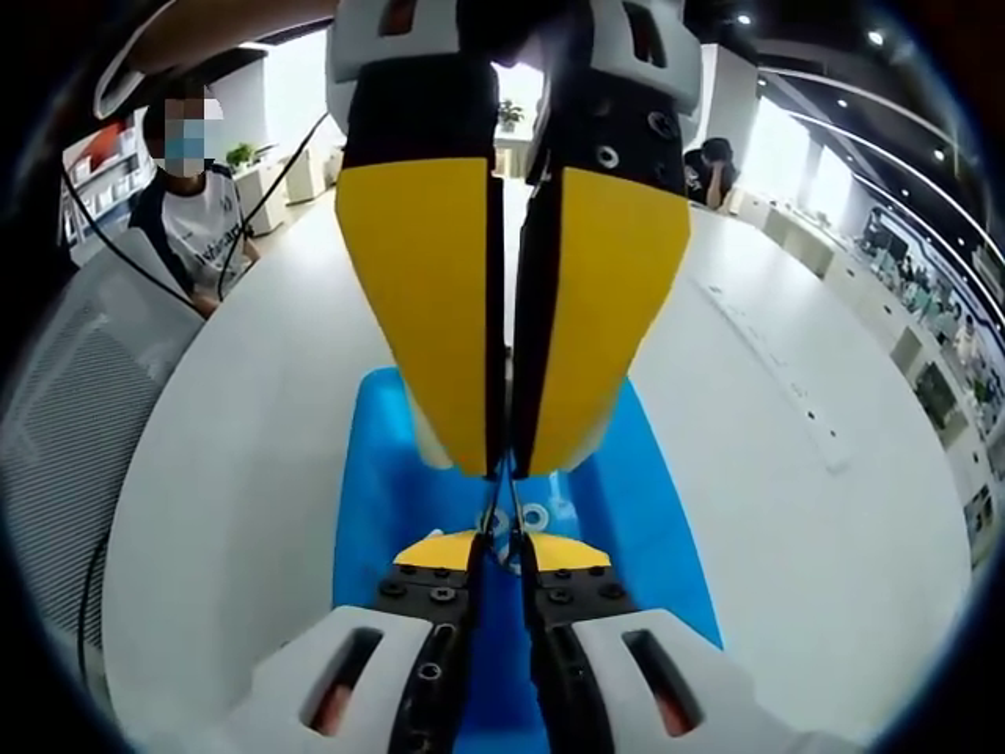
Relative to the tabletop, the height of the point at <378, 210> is 143 mm.
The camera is 156 mm above the tabletop.
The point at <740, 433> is 0 mm above the tabletop.
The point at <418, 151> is 150 mm above the tabletop.
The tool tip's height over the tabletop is 22 mm.
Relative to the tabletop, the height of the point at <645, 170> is 150 mm.
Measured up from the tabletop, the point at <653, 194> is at 147 mm.
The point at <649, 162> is 151 mm above the tabletop.
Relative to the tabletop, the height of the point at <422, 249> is 138 mm.
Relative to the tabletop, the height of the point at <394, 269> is 136 mm.
